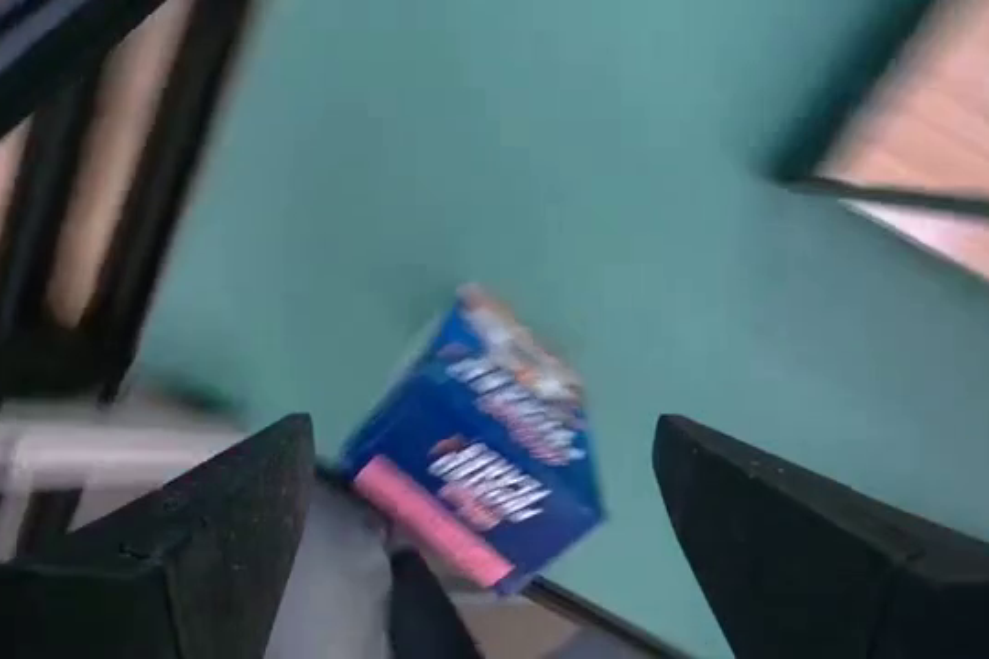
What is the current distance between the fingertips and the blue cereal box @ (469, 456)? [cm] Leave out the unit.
6.4
